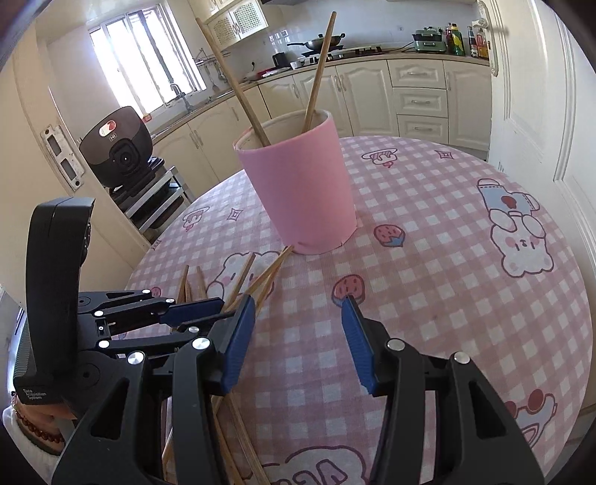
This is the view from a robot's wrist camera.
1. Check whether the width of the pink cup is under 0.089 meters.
yes
